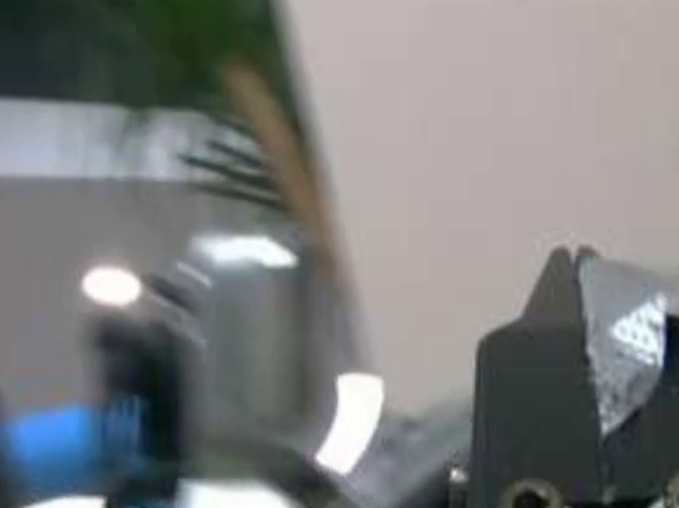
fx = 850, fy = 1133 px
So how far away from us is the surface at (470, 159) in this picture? About 655 millimetres.
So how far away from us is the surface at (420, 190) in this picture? About 733 millimetres.
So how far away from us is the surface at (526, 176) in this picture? About 586 millimetres.
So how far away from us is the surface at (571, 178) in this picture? About 536 millimetres.
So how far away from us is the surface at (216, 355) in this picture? About 220 millimetres.
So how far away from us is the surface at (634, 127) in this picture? About 480 millimetres.
